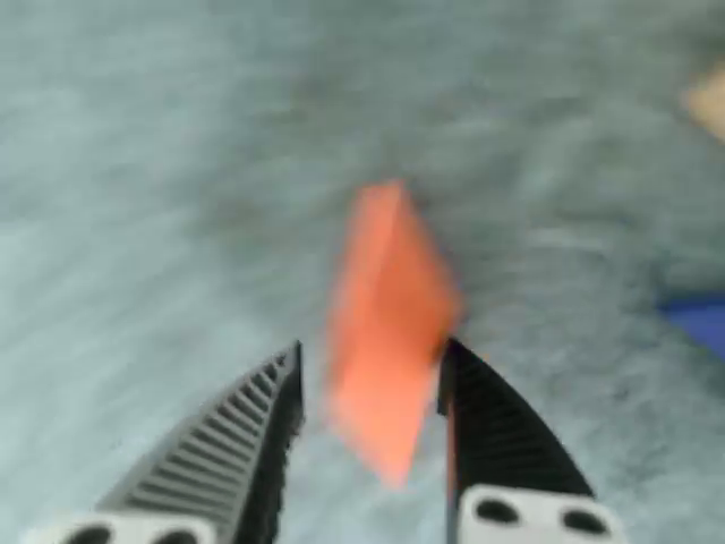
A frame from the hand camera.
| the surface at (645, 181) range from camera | 11.1 cm |
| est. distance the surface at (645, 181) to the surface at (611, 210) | 0.9 cm |
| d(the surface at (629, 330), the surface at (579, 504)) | 6.1 cm |
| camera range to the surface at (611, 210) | 11.3 cm |
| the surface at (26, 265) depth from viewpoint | 12.4 cm |
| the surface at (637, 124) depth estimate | 10.7 cm |
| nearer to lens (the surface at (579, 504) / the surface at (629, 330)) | the surface at (579, 504) |
